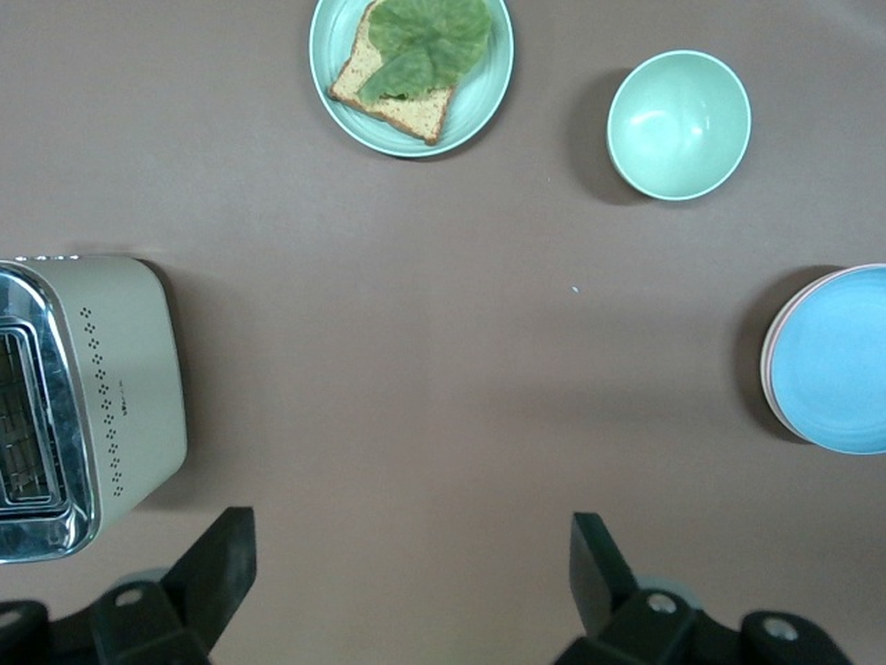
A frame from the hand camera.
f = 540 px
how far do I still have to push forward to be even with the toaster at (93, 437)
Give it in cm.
27.2 centimeters
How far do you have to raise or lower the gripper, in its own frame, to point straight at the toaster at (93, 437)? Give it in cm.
down 4.3 centimeters
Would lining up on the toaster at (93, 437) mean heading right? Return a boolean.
false
